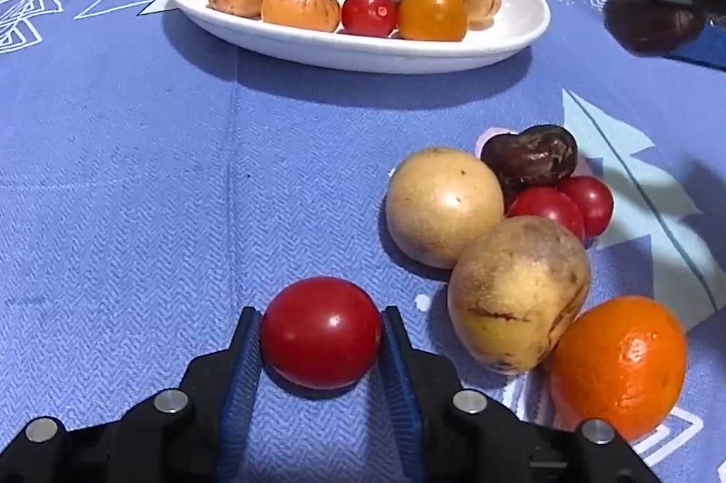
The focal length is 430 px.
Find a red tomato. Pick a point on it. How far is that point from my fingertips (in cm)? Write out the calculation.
Where the fingertips would meet: pixel (317, 326), depth: about 13.1 cm
Red tomato: pixel (318, 333), depth: about 10.4 cm
Forward = object depth - fingertip depth = 10.4 - 13.1 = -2.7 cm
Right of the fingertips: about 0.0 cm
Down from the fingertips: about -0.5 cm
Straight-line distance = sqrt(forward^2 + right^2 + down^2) = sqrt((-2.7)^2 + 0.0^2 + (-0.5)^2) = 2.7 cm
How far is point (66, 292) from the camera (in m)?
0.132
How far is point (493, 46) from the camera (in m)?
0.182
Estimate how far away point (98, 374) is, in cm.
11.5
